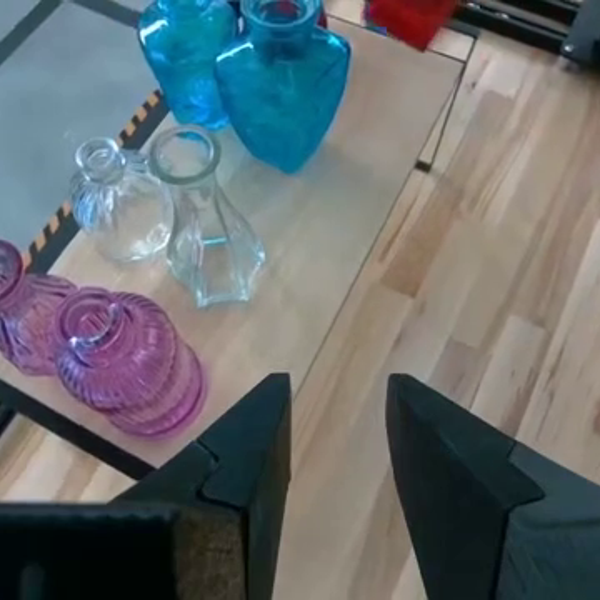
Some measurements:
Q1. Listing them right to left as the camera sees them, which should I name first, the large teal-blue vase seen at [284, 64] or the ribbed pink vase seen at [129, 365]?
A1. the large teal-blue vase

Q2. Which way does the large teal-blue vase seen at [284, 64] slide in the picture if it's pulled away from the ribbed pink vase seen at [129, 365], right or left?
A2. right

